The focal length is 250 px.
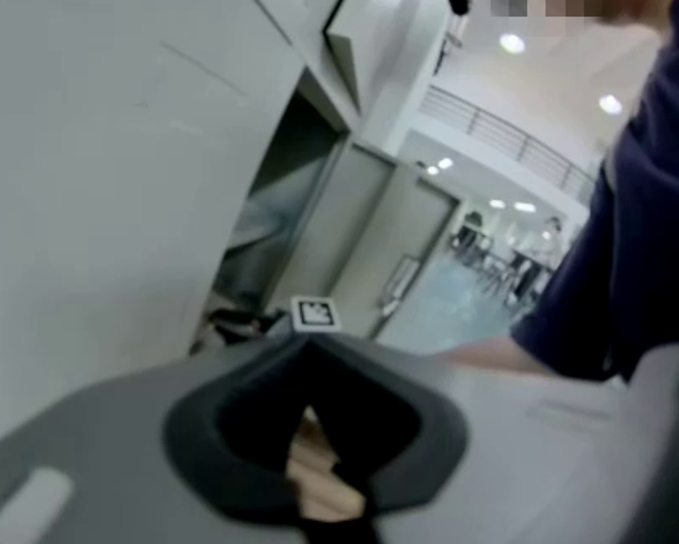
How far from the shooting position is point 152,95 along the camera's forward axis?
2.71 inches

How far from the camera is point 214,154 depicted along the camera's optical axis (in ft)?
0.415

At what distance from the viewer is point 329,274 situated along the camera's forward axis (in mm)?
504

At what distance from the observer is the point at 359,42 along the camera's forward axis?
0.163 metres

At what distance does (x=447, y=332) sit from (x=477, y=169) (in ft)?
13.564

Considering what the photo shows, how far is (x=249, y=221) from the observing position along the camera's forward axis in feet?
1.332

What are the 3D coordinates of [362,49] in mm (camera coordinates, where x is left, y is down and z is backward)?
(-30, -208, -180)

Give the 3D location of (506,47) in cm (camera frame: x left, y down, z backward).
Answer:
(-387.0, -450.0, -361.0)

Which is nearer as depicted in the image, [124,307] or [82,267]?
[82,267]

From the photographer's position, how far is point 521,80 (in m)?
4.045

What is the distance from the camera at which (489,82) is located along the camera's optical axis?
4.268 m

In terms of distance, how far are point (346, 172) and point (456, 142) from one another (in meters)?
6.012

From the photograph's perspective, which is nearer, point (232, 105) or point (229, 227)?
point (232, 105)

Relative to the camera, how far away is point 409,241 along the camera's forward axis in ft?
1.590

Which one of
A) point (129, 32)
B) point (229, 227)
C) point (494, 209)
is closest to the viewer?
point (129, 32)

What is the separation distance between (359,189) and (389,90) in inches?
7.93

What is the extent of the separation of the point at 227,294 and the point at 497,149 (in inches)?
255.17

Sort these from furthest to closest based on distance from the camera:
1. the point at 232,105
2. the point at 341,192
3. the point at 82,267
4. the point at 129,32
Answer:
the point at 341,192 > the point at 232,105 > the point at 82,267 > the point at 129,32

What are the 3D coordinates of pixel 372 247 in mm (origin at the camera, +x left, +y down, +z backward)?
(-64, -45, -479)

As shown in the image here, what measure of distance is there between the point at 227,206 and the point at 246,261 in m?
0.381

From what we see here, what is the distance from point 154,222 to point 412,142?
6.219 meters

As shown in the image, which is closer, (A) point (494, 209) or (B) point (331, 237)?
(B) point (331, 237)

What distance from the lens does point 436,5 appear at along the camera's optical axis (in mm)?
311
